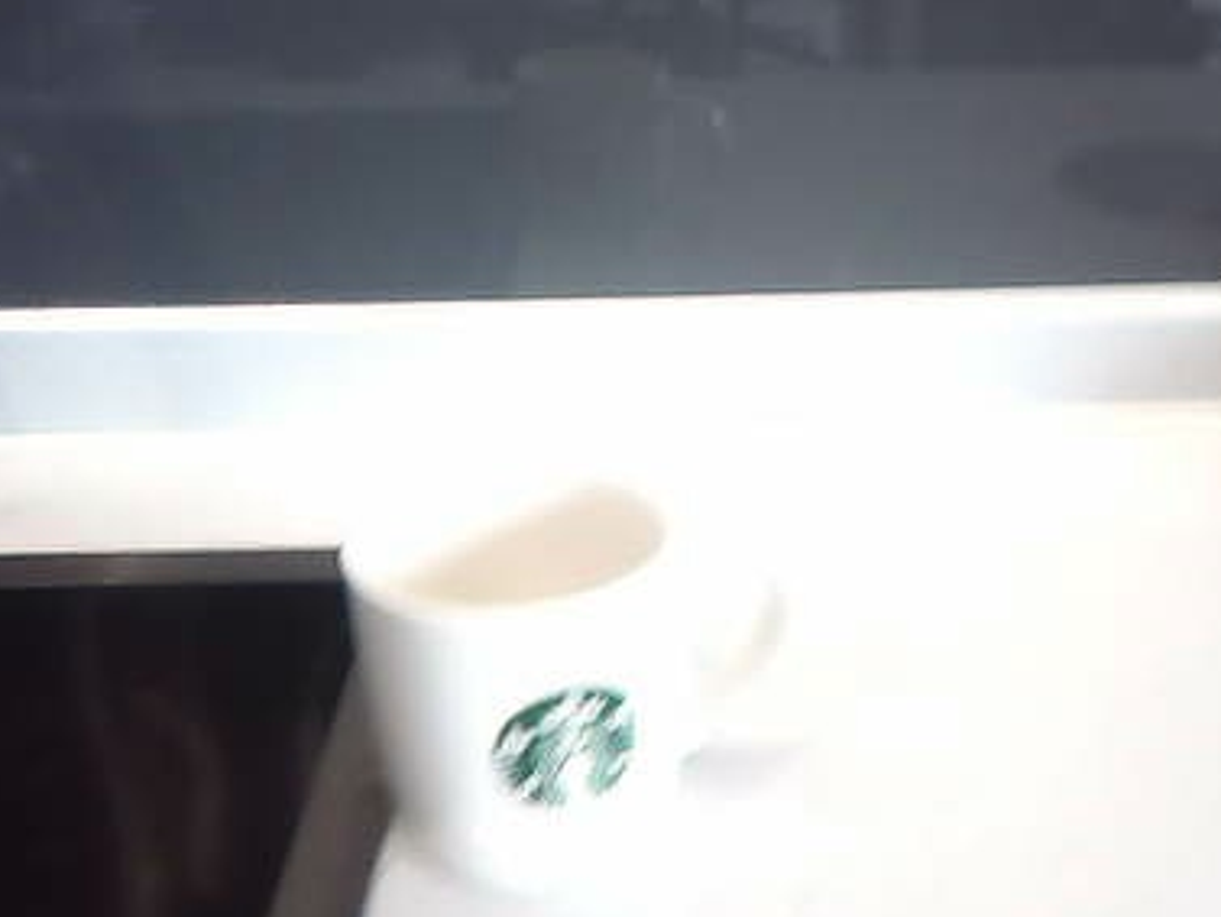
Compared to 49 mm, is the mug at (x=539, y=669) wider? Yes
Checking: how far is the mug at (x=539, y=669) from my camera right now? Approximately 14 in
